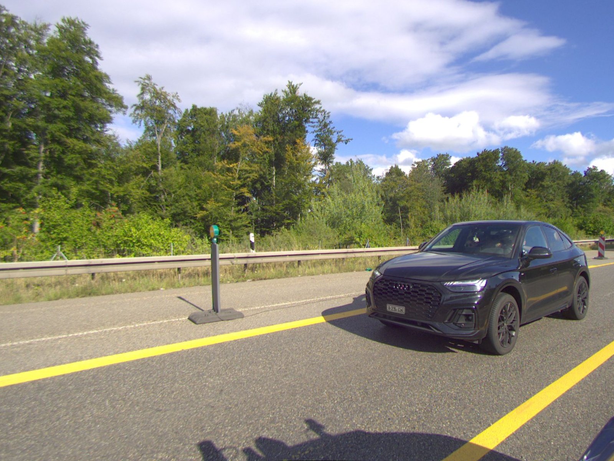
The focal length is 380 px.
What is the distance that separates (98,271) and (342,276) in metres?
6.31

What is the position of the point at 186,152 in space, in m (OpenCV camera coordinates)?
(-21.97, -13.77, 70.43)

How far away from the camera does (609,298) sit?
8.03m

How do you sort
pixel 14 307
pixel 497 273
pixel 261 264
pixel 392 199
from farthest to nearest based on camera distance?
pixel 392 199 → pixel 261 264 → pixel 14 307 → pixel 497 273

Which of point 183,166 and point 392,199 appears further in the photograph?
point 183,166

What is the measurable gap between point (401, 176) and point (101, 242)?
61542 mm

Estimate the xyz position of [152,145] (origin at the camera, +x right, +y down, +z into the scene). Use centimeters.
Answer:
(-2055, -1104, 5171)

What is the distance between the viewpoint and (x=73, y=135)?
132ft

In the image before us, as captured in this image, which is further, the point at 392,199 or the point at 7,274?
the point at 392,199

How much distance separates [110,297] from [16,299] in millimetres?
1738

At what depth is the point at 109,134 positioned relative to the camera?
120 feet

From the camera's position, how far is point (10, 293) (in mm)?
8014

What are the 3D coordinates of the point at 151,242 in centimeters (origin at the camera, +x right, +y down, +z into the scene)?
(-700, 51, 1752)

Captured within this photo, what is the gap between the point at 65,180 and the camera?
4095 centimetres

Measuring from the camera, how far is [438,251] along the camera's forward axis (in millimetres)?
6330

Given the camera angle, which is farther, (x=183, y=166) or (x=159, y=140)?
(x=183, y=166)

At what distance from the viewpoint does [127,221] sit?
2024 cm

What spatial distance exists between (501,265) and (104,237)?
1682 centimetres

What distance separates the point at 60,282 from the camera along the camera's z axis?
8752 millimetres

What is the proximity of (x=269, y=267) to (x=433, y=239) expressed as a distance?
21.2 feet

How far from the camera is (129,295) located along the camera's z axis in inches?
330

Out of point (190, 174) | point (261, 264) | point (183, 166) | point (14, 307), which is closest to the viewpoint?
point (14, 307)

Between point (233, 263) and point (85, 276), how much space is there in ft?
12.1
